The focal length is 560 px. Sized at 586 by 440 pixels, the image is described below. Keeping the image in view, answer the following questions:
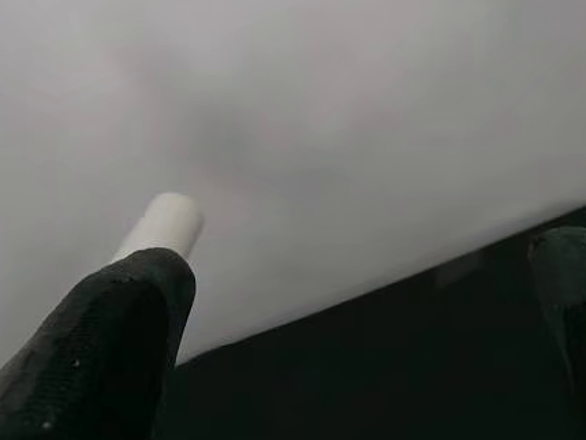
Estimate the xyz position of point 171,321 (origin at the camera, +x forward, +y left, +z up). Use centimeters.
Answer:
(8.7, 1.8, -1.6)

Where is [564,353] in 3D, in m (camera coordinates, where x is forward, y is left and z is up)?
(0.083, -0.042, -0.020)

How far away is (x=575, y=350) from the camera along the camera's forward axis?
0.079 m

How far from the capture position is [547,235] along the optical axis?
0.310 feet

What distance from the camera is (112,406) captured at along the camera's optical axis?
69mm

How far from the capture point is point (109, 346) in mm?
72

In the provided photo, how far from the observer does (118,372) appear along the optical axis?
71 millimetres

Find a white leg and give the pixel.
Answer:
[164, 227]

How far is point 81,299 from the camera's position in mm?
77

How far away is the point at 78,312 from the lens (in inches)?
2.93

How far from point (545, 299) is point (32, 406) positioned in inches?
2.98

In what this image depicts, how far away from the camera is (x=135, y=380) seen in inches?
2.89
